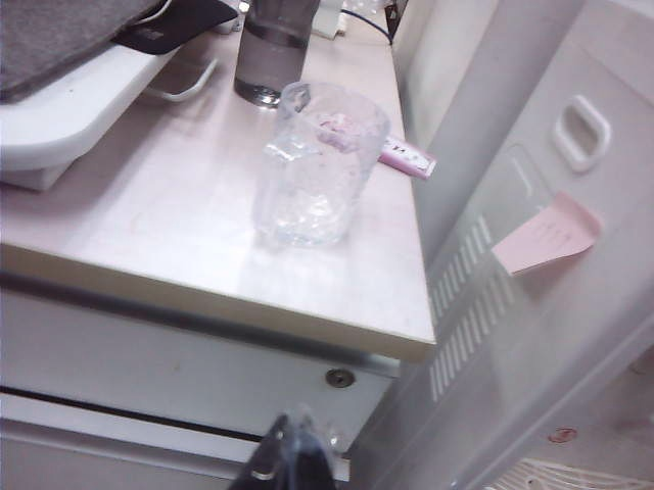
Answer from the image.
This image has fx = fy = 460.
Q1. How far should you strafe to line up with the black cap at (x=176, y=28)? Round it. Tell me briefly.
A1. Maybe 14cm left.

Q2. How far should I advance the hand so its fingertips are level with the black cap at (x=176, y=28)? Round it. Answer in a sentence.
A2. That'd be 41cm.

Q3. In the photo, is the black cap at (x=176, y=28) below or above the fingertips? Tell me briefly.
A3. The black cap at (x=176, y=28) appears above the fingertips in the photo.

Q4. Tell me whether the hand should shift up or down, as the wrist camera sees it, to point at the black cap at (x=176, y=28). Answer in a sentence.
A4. It has to go up to point at the black cap at (x=176, y=28).

